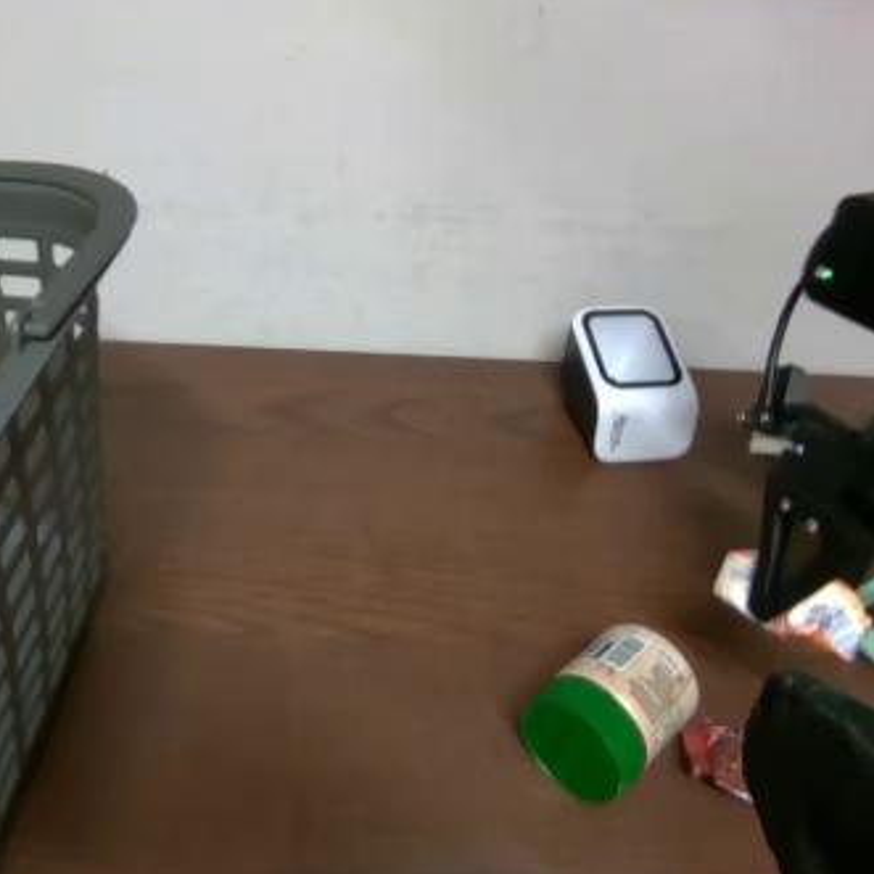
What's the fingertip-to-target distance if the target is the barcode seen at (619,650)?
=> Distance from the claw tips to the barcode seen at (619,650) is estimated at 44 centimeters.
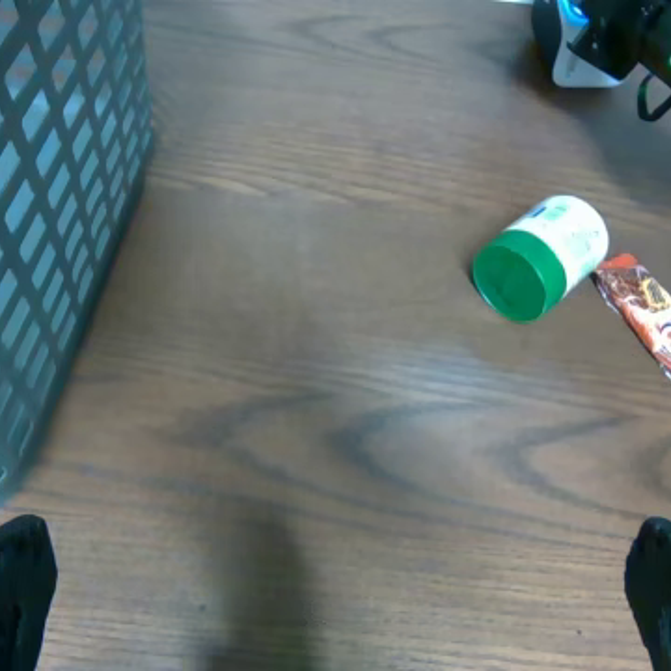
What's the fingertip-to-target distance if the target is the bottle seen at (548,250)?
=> Distance from the claw tips to the bottle seen at (548,250) is estimated at 37 centimeters.
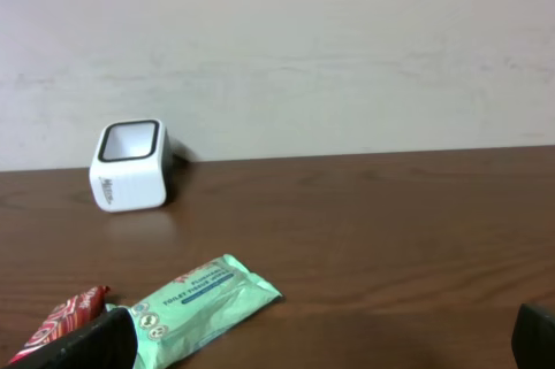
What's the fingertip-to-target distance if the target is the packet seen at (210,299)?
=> Distance from the claw tips to the packet seen at (210,299) is estimated at 24 centimeters.
